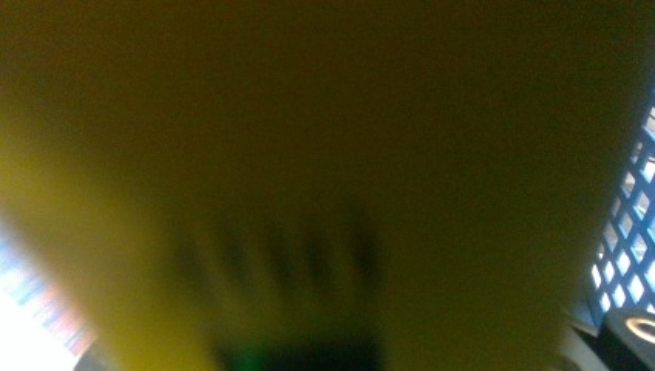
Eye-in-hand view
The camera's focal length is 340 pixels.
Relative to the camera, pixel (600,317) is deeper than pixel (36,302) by ninety millimetres.
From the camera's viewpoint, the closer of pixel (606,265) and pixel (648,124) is pixel (648,124).
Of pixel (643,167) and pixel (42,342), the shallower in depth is pixel (42,342).
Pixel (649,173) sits one hundred sixty-one millimetres from the camera.
